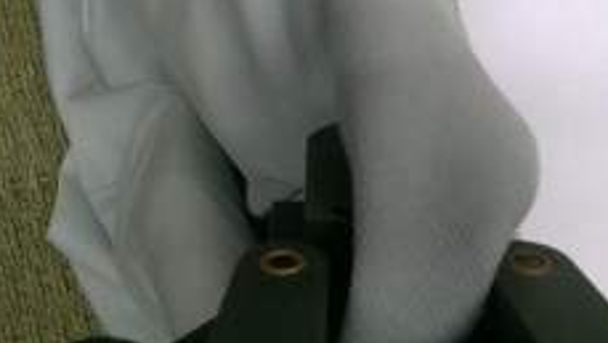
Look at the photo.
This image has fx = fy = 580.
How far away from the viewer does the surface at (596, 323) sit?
Its depth is about 0.065 metres.
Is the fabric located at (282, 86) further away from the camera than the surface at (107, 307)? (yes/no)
no
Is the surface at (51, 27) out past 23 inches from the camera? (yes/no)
no
